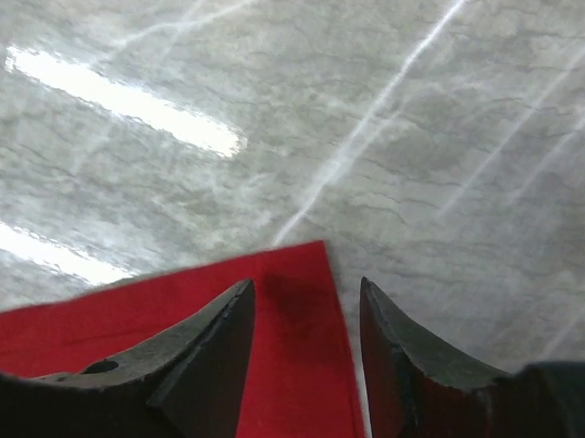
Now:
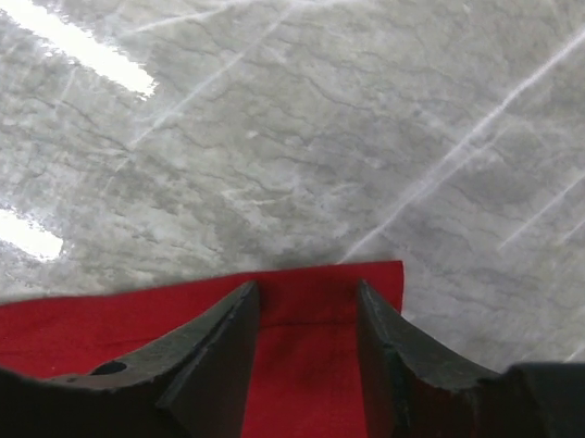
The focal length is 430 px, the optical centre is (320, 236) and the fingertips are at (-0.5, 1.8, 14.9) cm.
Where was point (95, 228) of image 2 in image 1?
[58, 244]
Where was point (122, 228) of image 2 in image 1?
[78, 241]
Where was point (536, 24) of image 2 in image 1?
out of view
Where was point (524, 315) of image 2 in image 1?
[488, 287]
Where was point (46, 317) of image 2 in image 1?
[29, 323]
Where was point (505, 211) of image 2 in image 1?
[433, 177]
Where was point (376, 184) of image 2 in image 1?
[288, 170]
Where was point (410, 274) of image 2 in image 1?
[343, 254]
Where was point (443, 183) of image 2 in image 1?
[357, 159]
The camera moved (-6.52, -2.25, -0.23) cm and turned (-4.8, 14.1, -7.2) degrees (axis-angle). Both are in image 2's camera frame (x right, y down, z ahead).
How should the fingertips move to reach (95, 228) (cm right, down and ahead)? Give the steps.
Same point in image 1: (58, 244)
Lens distortion: small
With the camera's turn undone = (58, 244) rotated by (4.8, -14.1, 7.2) degrees = (-115, 158)
Disparity in x = -115 − 95 = -210 px
Pixels from centre = -115 − 320 = -435 px
Depth = (focal length × move right − pixels from centre × move ahead) ÷ disparity = (430 × (-6.52) − (-435) × (-0.23)) ÷ (-210) = (-2803.6 − 100.05) ÷ (-210) = -2903.65 ÷ (-210) = 13.8 cm
Right of the camera = (x − centre x) × depth ÷ focal length = (95 − 320) × 13.8 ÷ 430 = -7.2 cm
Down from the camera = (y − centre y) × depth ÷ focal length = (228 − 236) × 13.8 ÷ 430 = -0.3 cm
From the fingertips = (right, down, depth) − fingertips = (-7.2, -0.3, 13.8) − (-0.5, 1.8, 14.9) = (-6.7, -2.1, -1.1) cm
Between the fingers? no
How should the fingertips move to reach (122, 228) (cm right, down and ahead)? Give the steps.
Same point in image 1: (78, 241)
Lens distortion: small
With the camera's turn undone = (78, 241) rotated by (4.8, -14.1, 7.2) degrees = (-85, 158)
Disparity in x = -85 − 122 = -207 px
Pixels from centre = -85 − 320 = -405 px
Depth = (focal length × move right − pixels from centre × move ahead) ÷ disparity = (430 × (-6.52) − (-405) × (-0.23)) ÷ (-207) = (-2803.6 − 93.15) ÷ (-207) = -2896.75 ÷ (-207) = 14.0 cm
Right of the camera = (x − centre x) × depth ÷ focal length = (122 − 320) × 14.0 ÷ 430 = -6.4 cm
Down from the camera = (y − centre y) × depth ÷ focal length = (228 − 236) × 14.0 ÷ 430 = -0.3 cm
From the fingertips = (right, down, depth) − fingertips = (-6.4, -0.3, 14.0) − (-0.5, 1.8, 14.9) = (-5.9, -2.1, -0.9) cm
Between the fingers? no
